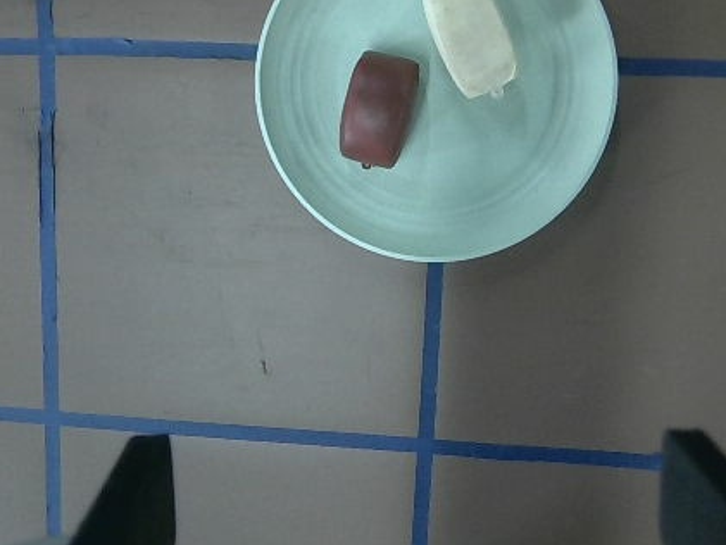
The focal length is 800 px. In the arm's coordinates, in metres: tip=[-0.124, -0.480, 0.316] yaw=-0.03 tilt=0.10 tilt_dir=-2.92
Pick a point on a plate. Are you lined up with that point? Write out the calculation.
Plate: at (488, 169)
Spot straight below the gripper: (420, 193)
Gap right in the picture ≈ 0.041 m
Gap up in the picture ≈ 0.014 m
Picture right, in the arm's axes = (cos(yaw), sin(yaw)) = (cos(-0.03), sin(-0.03)) = (1.000, -0.030)
Picture up, in the arm's axes = (-sin(yaw), cos(yaw)) = (0.030, 1.000)
Move = gap right × picture right + gap up × picture up = 0.041 × (1.000, -0.030) + 0.014 × (0.030, 1.000) = (0.041, 0.013) m
New position = tip + move = (-0.124, -0.480) + (0.041, 0.013) = (-0.083, -0.467) m
Distance to move = √(0.041² + 0.013²) = 0.043 m
Lined up (within 0.02 m)? 0.043 ≥ 0.02, so no
